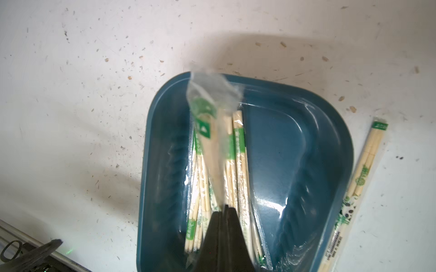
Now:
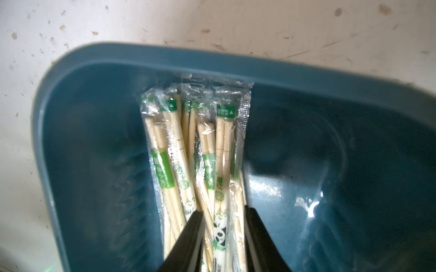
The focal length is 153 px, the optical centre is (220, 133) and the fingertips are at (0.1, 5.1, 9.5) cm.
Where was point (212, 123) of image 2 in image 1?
[231, 115]
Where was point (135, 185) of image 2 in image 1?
[174, 157]
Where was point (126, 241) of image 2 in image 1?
[166, 197]
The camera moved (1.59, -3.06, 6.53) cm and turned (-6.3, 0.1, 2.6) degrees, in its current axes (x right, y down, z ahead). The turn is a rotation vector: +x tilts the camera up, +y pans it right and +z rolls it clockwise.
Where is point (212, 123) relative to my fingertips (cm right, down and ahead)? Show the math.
Same point in image 1: (231, 115)
Lens distortion: small
Corrected for the turn = (231, 115) rotated by (6.3, -0.1, -2.6) degrees = (230, 97)
Parallax in y = 97 - 123 = -26 px
Pixels from centre = 97 - 133 = -36 px
Depth = (focal length * move down - pixels from centre * move ahead) / parallax = (153 * (-3.06) - (-36) * 6.53) / (-26) = (-468.18 - (-235.08)) / (-26) = -233.1 / (-26) = 9.0 cm
Right of the camera = (x - centre x) * depth / focal length = (212 - 220) * 9.0 / 153 = -0.5 cm
Down from the camera = (y - centre y) * depth / focal length = (123 - 133) * 9.0 / 153 = -0.6 cm
Offset = (right, down, depth) - fingertips = (-0.5, -0.6, 9.0) - (0.1, 5.1, 9.5) = (-0.6, -5.7, -0.5) cm
Between the fingers? no
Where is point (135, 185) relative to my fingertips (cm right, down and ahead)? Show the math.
Same point in image 1: (174, 157)
Lens distortion: small
Corrected for the turn = (174, 157) rotated by (6.3, -0.1, -2.6) degrees = (175, 142)
Parallax in y = 142 - 185 = -43 px
Pixels from centre = 142 - 133 = 9 px
Depth = (focal length * move down - pixels from centre * move ahead) / parallax = (153 * (-3.06) - 9 * 6.53) / (-43) = (-468.18 - 58.77) / (-43) = -526.95 / (-43) = 12.3 cm
Right of the camera: about -6.9 cm
Down from the camera: about 3.9 cm
Offset = (right, down, depth) - fingertips = (-6.9, 3.9, 12.3) - (0.1, 5.1, 9.5) = (-7.0, -1.2, 2.8) cm
Between the fingers? no
